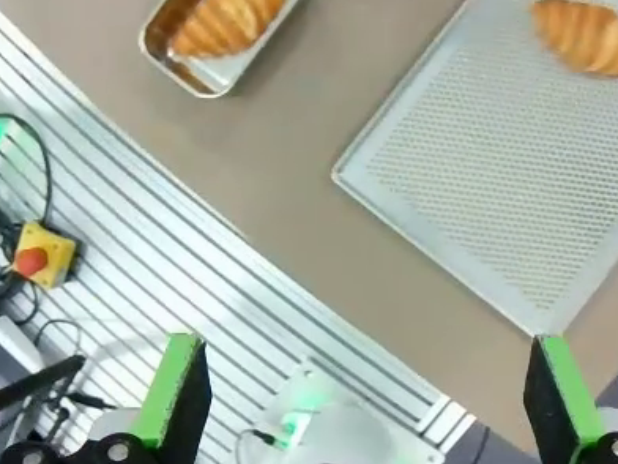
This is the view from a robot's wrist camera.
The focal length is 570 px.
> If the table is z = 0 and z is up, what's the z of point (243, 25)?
Its height is 32 mm.
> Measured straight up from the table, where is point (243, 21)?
Its height is 35 mm.
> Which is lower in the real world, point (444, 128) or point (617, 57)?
It's point (444, 128).
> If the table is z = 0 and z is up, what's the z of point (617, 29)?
Its height is 50 mm.
